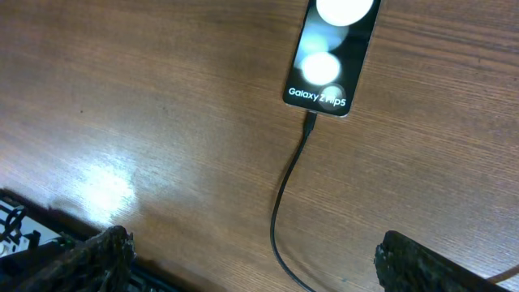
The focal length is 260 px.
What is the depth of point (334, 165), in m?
0.27
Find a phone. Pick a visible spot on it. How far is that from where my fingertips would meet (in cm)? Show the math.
Where the fingertips would meet: at (256, 242), depth ≈ 9.5 cm
Phone: at (339, 19), depth ≈ 26.8 cm
Forward = object depth - fingertip depth = 26.8 - 9.5 = 17.3 cm
Right of the fingertips ≈ 8.5 cm
Down from the fingertips ≈ -16.4 cm
Total distance = sqrt(forward^2 + right^2 + down^2) = sqrt(17.3^2 + 8.5^2 + (-16.4)^2) = 25.3 cm
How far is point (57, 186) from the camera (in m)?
0.39
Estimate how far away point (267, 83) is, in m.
0.30
